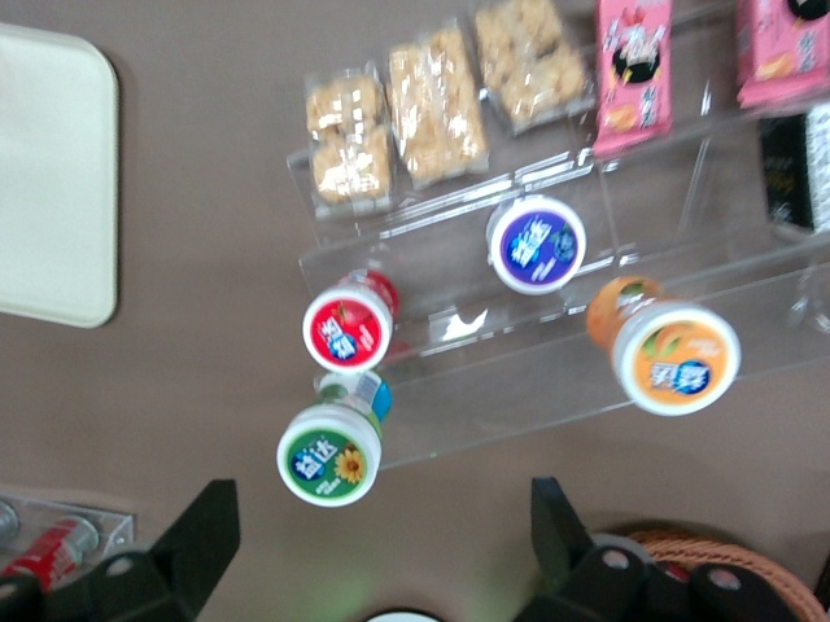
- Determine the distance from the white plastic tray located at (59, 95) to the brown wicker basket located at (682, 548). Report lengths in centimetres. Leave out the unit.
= 71.3
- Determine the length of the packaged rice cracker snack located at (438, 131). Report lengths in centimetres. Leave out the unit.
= 11.3
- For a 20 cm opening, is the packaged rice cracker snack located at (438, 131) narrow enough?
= Yep
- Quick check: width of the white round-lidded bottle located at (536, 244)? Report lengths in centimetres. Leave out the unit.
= 5.6
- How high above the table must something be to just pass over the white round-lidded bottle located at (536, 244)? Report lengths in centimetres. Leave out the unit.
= 17.2
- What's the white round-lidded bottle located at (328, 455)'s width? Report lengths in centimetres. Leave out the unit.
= 5.1
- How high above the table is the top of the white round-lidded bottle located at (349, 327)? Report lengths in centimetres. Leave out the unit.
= 16.8
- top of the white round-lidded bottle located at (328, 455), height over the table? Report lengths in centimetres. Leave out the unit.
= 23.3
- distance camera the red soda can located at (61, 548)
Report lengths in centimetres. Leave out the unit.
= 52.7
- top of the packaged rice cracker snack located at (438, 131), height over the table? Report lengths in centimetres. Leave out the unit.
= 5.5
